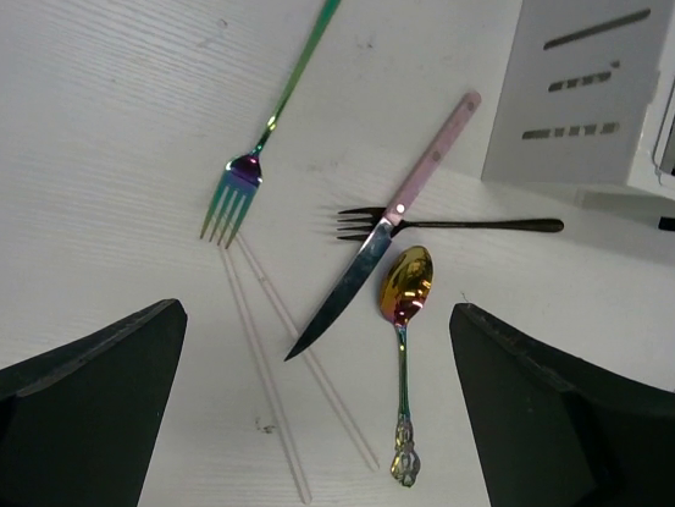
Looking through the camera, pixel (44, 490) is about 3 inches away.
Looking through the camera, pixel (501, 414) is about 4 inches away.
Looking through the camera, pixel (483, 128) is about 14 inches away.
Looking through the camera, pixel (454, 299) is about 15 inches away.
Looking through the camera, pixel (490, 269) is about 15 inches away.
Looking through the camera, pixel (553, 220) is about 16 inches away.
